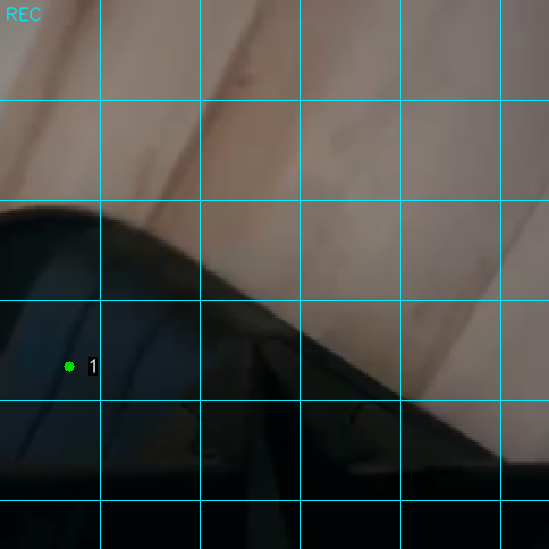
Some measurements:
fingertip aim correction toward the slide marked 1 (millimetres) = 59 left / 32 down
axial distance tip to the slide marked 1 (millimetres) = 54
